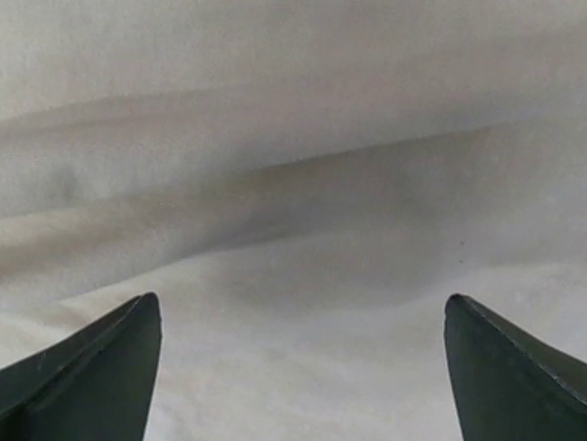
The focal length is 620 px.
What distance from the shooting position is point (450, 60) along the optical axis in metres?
0.14

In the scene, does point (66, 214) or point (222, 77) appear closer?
point (222, 77)

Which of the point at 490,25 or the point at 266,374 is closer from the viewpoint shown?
the point at 490,25

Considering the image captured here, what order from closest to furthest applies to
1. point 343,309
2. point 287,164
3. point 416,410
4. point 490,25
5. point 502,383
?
point 502,383, point 490,25, point 287,164, point 343,309, point 416,410

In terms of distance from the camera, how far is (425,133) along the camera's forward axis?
5.68 inches

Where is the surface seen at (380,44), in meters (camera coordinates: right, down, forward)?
(0.019, -0.038, 0.135)

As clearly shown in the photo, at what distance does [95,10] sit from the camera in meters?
0.14

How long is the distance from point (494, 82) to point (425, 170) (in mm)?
26

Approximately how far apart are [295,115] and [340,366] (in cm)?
8.2

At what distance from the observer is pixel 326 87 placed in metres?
0.14

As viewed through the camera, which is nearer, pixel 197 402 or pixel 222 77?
pixel 222 77

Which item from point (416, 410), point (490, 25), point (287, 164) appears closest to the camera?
point (490, 25)

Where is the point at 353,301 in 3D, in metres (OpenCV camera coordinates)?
(0.017, 0.023, 0.174)

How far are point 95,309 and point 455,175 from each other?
111 millimetres

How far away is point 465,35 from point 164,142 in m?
0.07

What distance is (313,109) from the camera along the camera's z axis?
0.14 m

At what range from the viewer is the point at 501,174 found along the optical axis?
0.15 metres

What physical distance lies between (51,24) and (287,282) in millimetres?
87

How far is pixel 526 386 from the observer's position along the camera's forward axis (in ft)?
0.31

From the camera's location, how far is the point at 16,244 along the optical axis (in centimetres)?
17.4

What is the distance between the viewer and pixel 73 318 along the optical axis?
18.8cm

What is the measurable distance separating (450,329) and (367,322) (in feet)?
0.12

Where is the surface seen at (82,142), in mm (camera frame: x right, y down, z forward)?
(-52, -19, 155)
